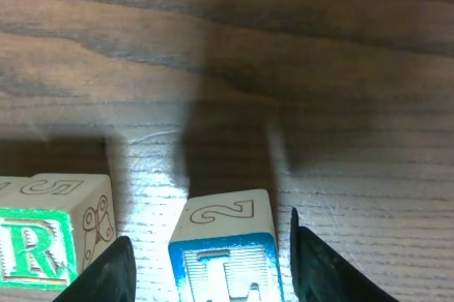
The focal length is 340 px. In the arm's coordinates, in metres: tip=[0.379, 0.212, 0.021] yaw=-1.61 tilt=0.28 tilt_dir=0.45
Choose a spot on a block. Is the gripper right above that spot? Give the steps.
Block: pixel (223, 249)
Going straight down, the gripper lands at: (204, 263)
Offset right in the image ~ 0.006 m
Offset up in the image ~ 0.006 m
Image right, in the arm's axes = (cos(yaw), sin(yaw)) = (cos(-1.61), sin(-1.61)) = (-0.039, -0.999)
Image up, in the arm's axes = (-sin(yaw), cos(yaw)) = (0.999, -0.039)
Move = offset right * image right + offset up * image up = 0.006 * (-0.039, -0.999) + 0.006 * (0.999, -0.039) = (0.006, -0.006) m
Goal = tip + move = (0.379, 0.212) + (0.006, -0.006) = (0.385, 0.206) m
Distance to move = sqrt(0.006**2 + (-0.006)**2) = 0.008 m
Lined up (within 0.02 m)? 0.008 < 0.02, so yes
